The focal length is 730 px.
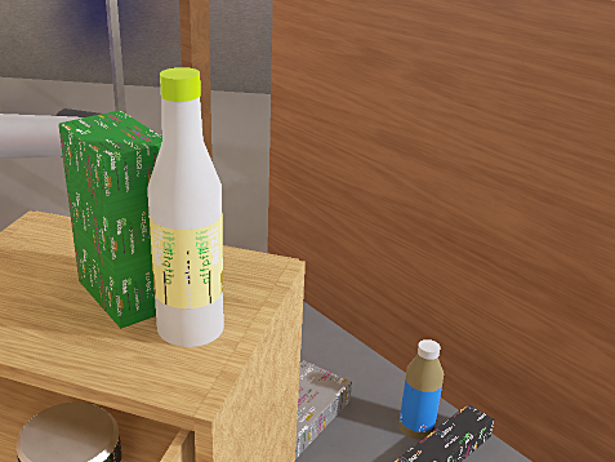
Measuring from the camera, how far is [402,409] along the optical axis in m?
1.135

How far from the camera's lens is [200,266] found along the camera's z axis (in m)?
0.590

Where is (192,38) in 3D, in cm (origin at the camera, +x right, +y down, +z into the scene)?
(-34.4, -57.9, 219.2)

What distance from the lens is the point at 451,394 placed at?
1719 mm

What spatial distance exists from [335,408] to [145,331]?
0.582 m

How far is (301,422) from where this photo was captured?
1092 mm

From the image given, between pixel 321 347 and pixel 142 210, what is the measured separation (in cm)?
77.1

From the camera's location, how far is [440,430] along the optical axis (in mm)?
1106

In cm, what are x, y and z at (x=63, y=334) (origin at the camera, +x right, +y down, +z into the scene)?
(-21.6, 9.2, 62.8)

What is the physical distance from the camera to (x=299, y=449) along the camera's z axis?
1.083m

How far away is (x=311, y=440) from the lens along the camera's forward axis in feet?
3.645

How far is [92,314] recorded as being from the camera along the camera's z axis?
0.658 m

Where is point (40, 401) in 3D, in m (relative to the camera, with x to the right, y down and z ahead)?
(-0.251, 0.162, 0.661)

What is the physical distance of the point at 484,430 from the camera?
1.121 meters
